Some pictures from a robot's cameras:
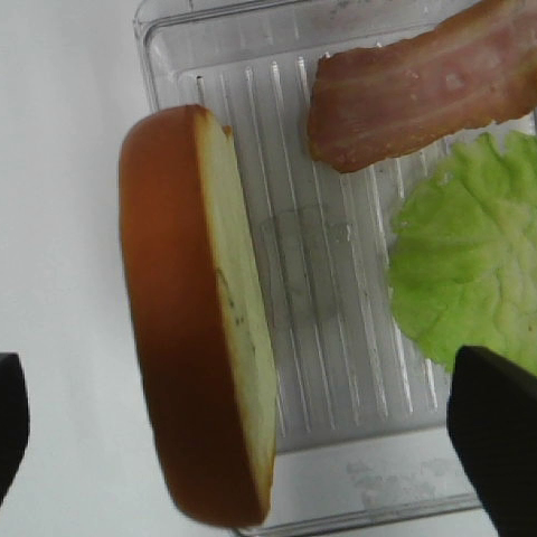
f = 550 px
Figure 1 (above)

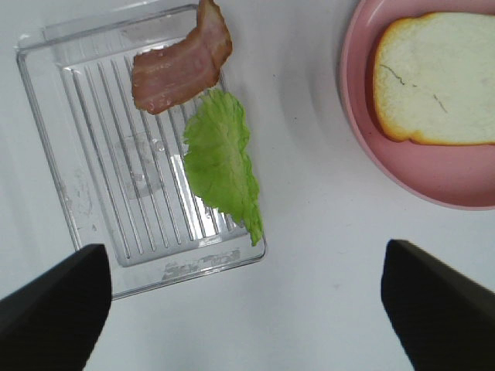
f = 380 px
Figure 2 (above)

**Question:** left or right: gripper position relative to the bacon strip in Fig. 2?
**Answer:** right

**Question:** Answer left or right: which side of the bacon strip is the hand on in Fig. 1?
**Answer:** left

